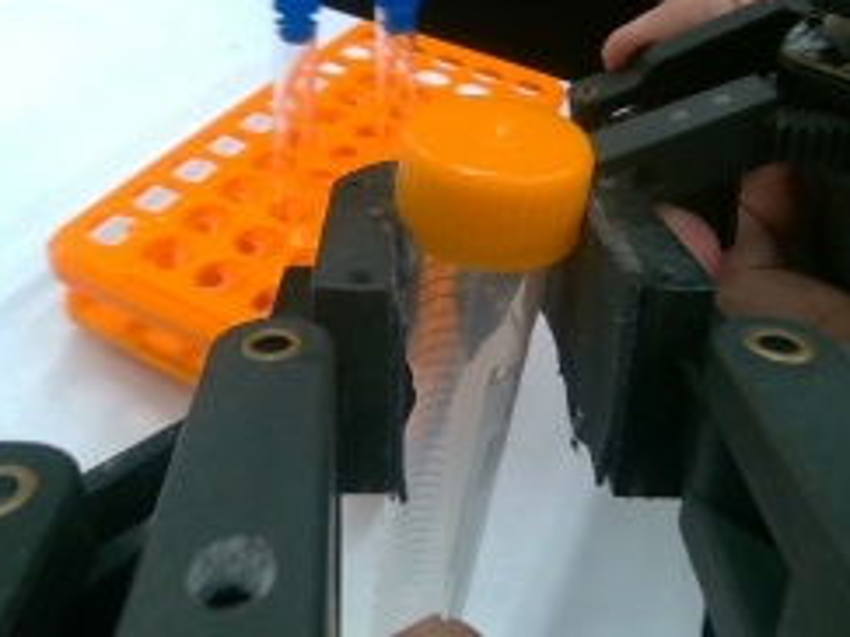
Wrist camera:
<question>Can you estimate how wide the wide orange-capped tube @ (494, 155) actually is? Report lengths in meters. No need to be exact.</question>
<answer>About 0.02 meters, judging by the image.</answer>
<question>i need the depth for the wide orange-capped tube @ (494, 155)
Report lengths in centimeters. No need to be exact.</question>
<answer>Around 9 centimeters.</answer>
